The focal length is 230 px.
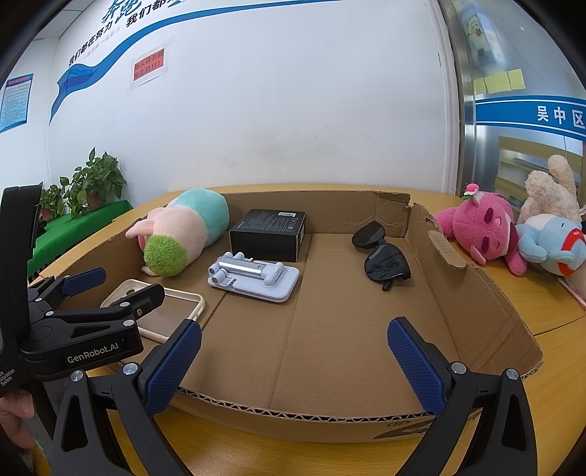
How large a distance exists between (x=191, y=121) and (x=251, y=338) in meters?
1.03

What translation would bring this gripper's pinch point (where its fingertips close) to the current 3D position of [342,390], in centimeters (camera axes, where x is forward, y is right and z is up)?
(2.1, 3.7, -6.9)

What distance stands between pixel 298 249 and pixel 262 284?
0.09 m

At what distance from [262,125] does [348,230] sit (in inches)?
26.77

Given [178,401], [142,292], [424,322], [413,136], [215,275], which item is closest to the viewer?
[178,401]

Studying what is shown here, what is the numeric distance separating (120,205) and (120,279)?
1.12 m

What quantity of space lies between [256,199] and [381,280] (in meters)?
0.26

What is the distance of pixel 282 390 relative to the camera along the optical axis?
0.15 meters

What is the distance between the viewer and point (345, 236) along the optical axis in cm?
39.2

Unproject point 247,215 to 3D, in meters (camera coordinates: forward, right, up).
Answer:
(0.374, -0.078, 0.066)

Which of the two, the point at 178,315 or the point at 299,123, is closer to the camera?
the point at 178,315

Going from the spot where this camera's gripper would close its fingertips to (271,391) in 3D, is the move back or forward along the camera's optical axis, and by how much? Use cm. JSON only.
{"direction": "forward", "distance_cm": 2.3}

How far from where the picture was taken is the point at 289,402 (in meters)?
0.14

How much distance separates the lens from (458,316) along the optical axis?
0.18 meters

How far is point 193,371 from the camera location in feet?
0.54

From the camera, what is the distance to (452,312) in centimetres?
19.1

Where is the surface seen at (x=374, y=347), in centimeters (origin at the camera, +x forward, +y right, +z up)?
(18.6, 7.4, -8.5)

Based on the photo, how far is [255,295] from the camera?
254 millimetres

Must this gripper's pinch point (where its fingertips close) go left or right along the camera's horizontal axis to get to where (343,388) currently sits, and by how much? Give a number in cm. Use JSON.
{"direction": "right", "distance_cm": 3.8}

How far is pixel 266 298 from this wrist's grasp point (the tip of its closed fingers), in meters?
0.13

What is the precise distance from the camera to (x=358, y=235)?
13.86 inches

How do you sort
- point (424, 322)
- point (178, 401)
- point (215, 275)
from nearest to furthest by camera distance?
1. point (178, 401)
2. point (424, 322)
3. point (215, 275)

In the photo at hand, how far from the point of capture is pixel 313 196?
389 millimetres

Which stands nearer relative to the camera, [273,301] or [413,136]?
[273,301]

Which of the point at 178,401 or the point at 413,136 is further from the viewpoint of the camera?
the point at 413,136

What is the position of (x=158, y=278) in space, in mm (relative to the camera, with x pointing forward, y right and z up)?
(296, -203, -35)

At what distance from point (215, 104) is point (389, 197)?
86.2 cm
